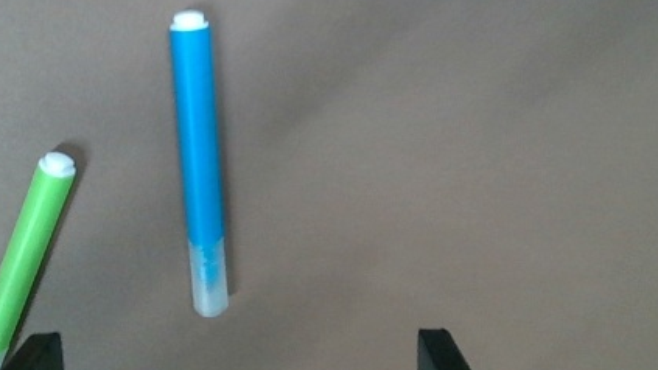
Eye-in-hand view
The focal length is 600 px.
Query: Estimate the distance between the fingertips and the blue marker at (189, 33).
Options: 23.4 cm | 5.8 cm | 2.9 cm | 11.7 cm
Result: 11.7 cm
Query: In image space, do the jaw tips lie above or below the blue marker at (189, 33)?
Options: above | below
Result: below
